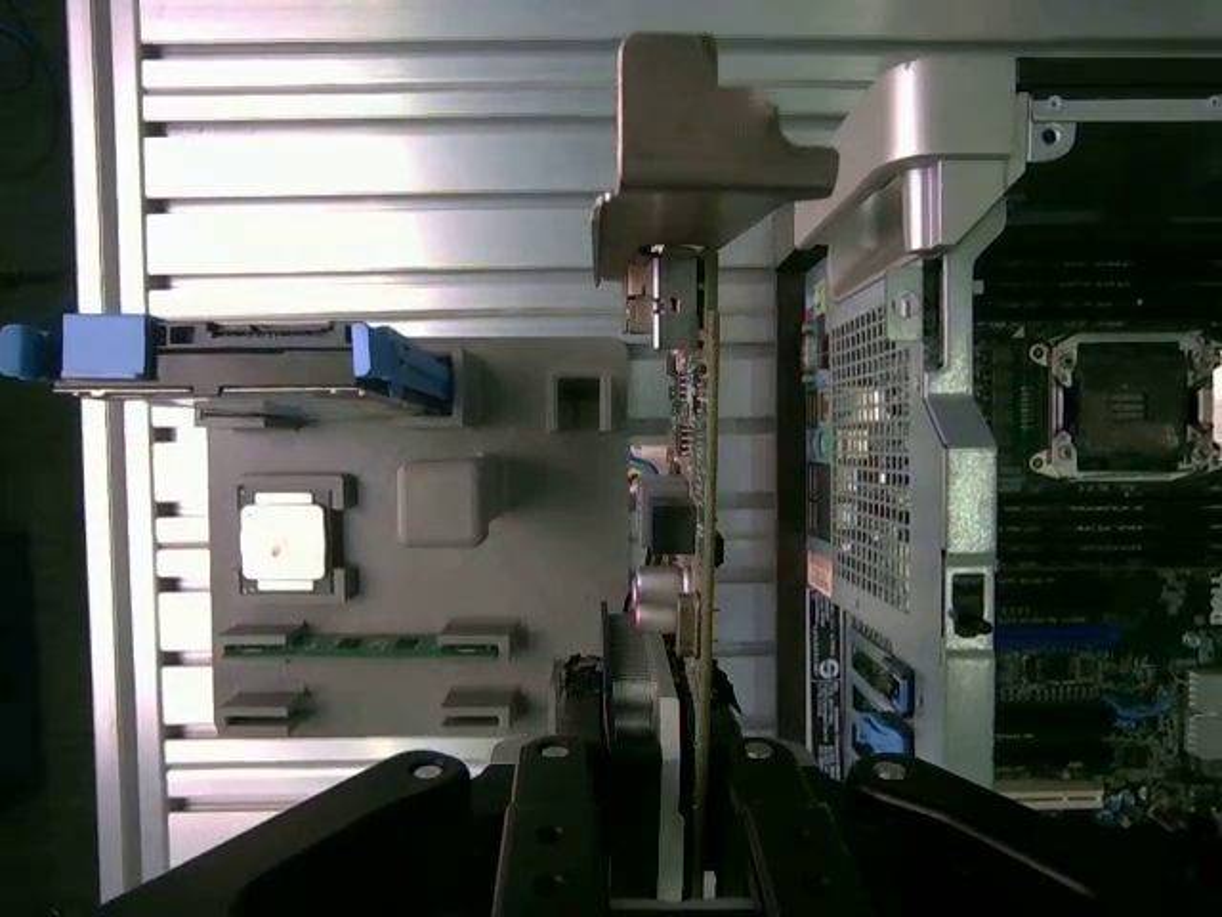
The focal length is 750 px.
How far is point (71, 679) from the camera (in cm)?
127.4
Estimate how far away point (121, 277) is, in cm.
39.4
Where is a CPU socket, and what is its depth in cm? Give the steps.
Location: (1131, 396)
Edge pixels: (1125, 333), (1125, 480)
Size in pixels = 480 - 333 = 147 px
Physical size ≈ 7.5 cm
Distance from the camera = focal length · physical size / size in pixels = 750 · 7.5 / 147 = 38.3 cm
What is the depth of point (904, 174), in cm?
23.9
